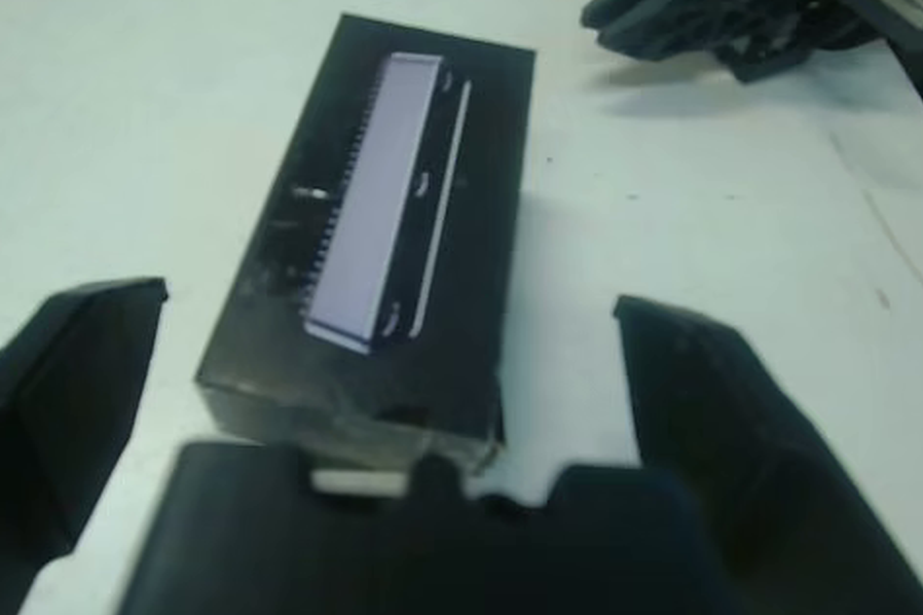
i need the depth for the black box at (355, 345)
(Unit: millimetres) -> Around 115 mm.
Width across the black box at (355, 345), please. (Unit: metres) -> It's about 0.056 m across.
